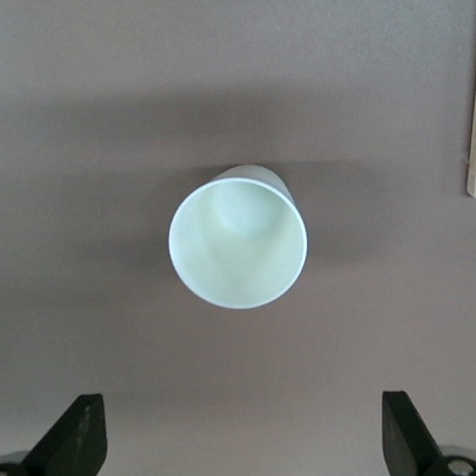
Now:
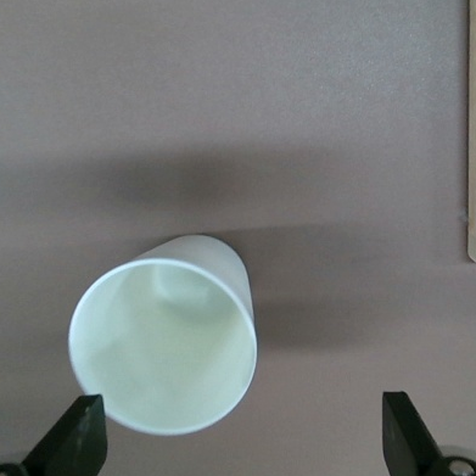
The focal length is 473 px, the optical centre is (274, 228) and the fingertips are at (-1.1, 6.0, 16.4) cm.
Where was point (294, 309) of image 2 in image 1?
[326, 229]
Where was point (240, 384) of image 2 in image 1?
[290, 276]
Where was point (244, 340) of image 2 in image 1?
[294, 246]
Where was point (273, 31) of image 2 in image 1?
out of view
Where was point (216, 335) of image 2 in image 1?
[269, 243]
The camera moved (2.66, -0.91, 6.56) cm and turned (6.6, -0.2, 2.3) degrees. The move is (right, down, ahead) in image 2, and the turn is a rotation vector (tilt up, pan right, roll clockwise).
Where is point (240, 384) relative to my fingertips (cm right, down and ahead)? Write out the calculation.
Same point in image 1: (290, 276)
Lens distortion: small
Corrected for the turn = (290, 276) rotated by (-6.6, 0.2, -2.3) degrees = (295, 331)
Disparity in x = 295 - 240 = 55 px
Pixels from centre = 295 - 274 = 21 px
Depth = (focal length * move right - pixels from centre * move ahead) / disparity = (473 * 2.66 - 21 * 6.56) / 55 = (1258.18 - 137.76) / 55 = 1120.42 / 55 = 20.4 cm
Right of the camera = (x - centre x) * depth / focal length = (240 - 274) * 20.4 / 473 = -1.5 cm
Down from the camera = (y - centre y) * depth / focal length = (384 - 228) * 20.4 / 473 = 6.7 cm
From the fingertips = (right, down, depth) - fingertips = (-1.5, 6.7, 20.4) - (-1.1, 6.0, 16.4) = (-0.4, 0.7, 4.0) cm
Between the fingers? no
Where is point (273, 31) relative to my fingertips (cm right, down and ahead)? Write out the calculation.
Same point in image 1: out of view, so can't triangulate
Estimated depth: about 23.4 cm
Right of the camera = (x - centre x) * depth / focal length = (273 - 274) * 23.4 / 473 = 0.0 cm
Down from the camera = (y - centre y) * depth / focal length = (31 - 228) * 23.4 / 473 = -9.7 cm
From the fingertips = (right, down, depth) - fingertips = (0.0, -9.7, 23.4) - (-1.1, 6.0, 16.4) = (1.1, -15.7, 7.0) cm
Between the fingers? no
